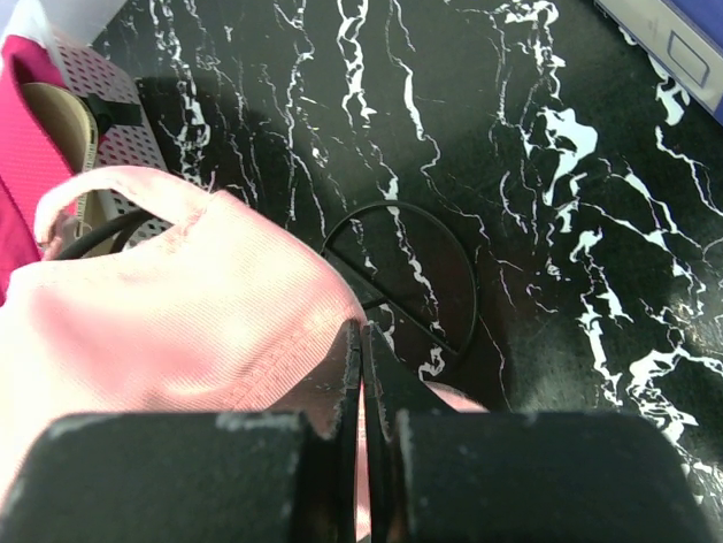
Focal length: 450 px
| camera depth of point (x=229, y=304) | 5.5 inches. |
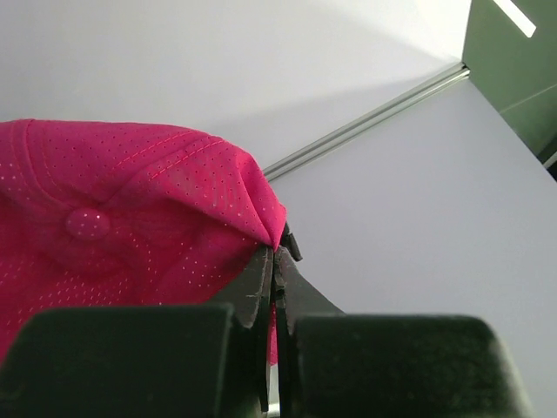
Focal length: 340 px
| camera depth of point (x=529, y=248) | 27.2 inches. |
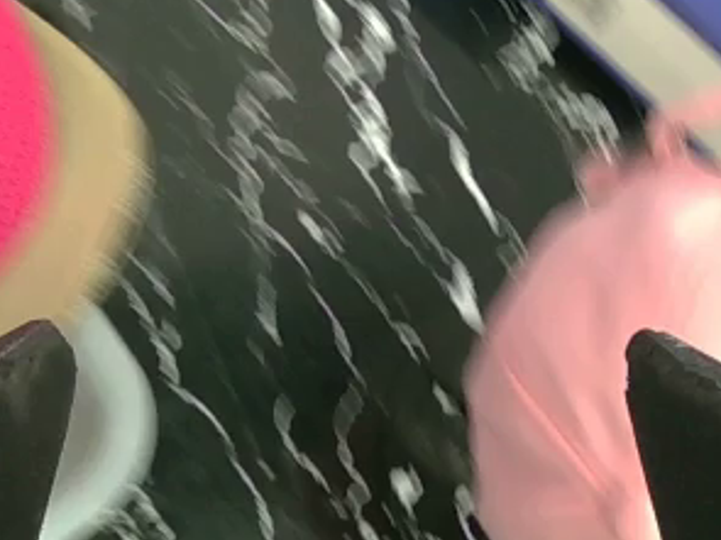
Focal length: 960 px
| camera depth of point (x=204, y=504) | 15.9 inches. |
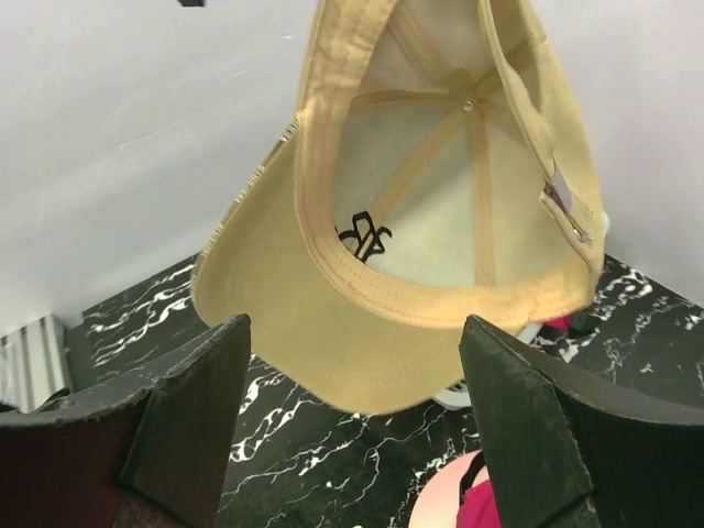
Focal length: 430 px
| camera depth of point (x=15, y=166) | 22.4 inches. |
